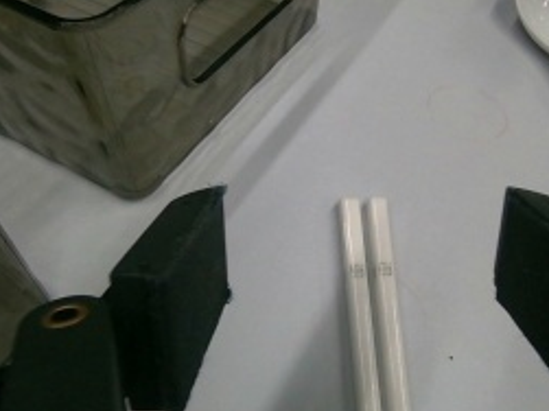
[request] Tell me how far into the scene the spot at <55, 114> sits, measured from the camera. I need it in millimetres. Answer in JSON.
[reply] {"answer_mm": 159}
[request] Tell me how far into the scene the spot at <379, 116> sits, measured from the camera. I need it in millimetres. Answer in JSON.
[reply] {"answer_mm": 213}
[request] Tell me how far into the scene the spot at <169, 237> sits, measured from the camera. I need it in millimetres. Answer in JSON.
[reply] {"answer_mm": 80}
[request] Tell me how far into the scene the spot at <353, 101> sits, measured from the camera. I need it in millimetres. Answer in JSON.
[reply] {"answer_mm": 219}
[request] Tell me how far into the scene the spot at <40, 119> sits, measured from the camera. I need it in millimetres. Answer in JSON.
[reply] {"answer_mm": 166}
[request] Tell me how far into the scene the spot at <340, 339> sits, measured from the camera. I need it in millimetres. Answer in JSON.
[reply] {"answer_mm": 152}
